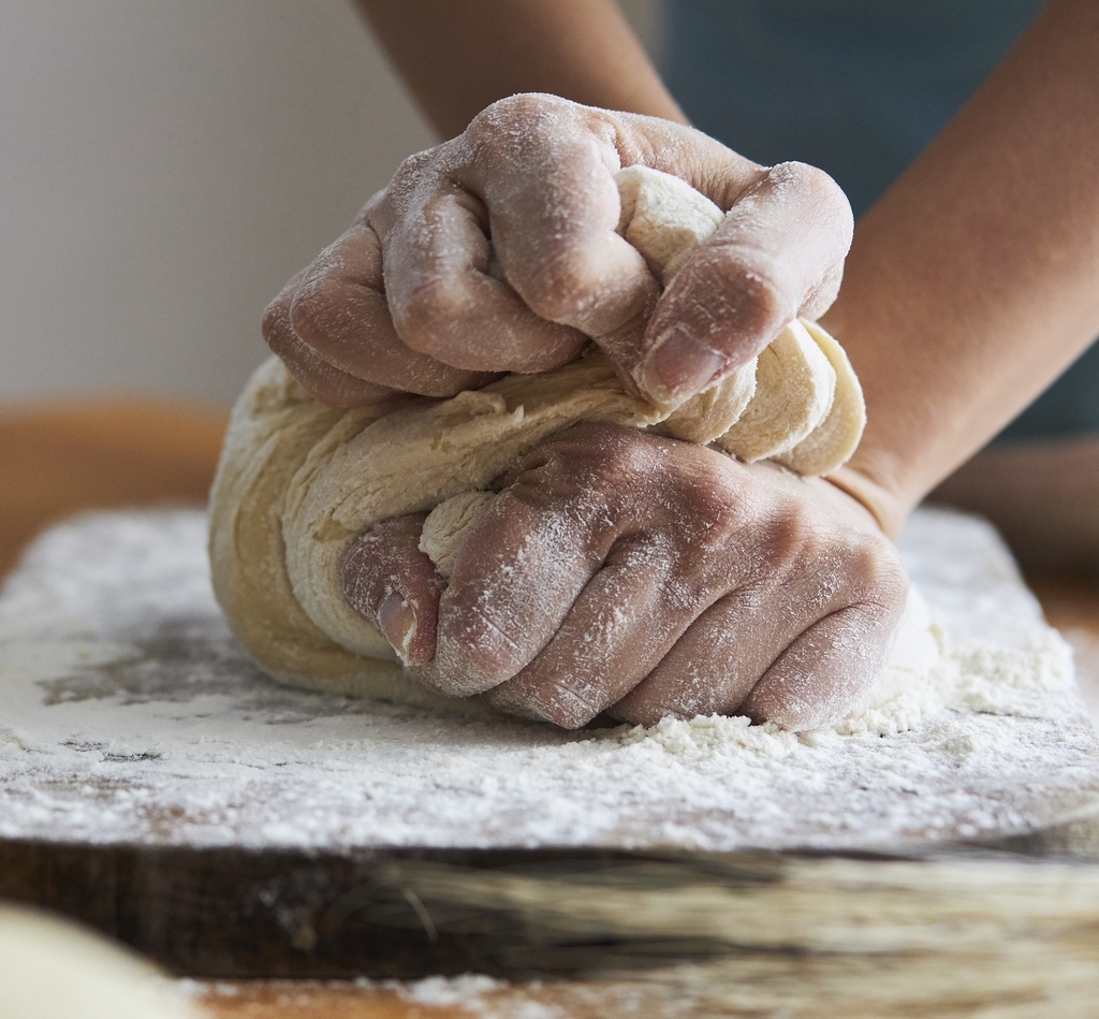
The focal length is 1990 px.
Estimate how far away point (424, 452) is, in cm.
33.8
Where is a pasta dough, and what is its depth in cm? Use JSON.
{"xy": [460, 457], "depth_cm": 33.9}
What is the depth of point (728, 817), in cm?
28.9
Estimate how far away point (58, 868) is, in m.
0.280
